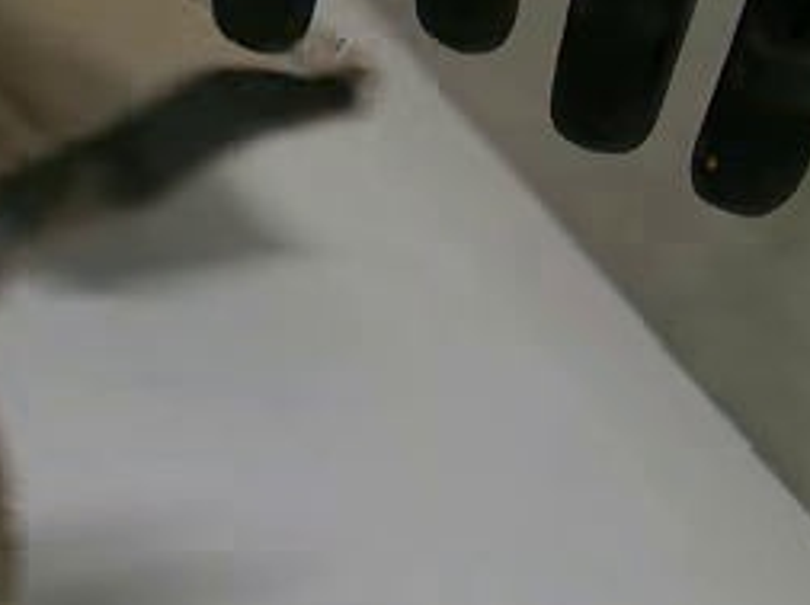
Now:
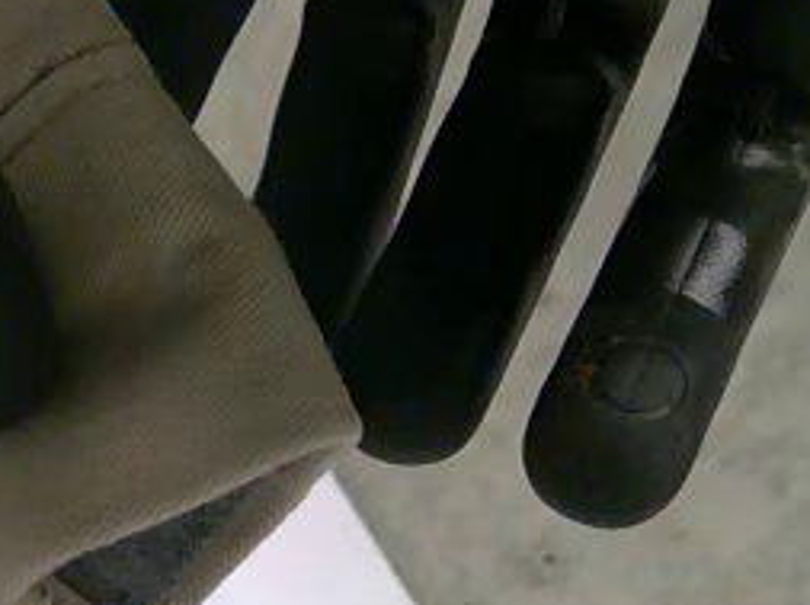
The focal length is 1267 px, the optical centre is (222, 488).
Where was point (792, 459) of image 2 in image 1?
out of view
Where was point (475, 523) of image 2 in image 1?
out of view
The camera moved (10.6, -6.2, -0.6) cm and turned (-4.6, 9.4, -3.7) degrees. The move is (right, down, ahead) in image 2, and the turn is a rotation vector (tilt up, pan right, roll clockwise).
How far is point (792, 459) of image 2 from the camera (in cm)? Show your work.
Match in image 1: out of view, so can't triangulate
Depth by eye ~ 59.6 cm
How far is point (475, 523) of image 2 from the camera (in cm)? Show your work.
Match in image 1: out of view, so can't triangulate
Depth by eye ~ 68.1 cm
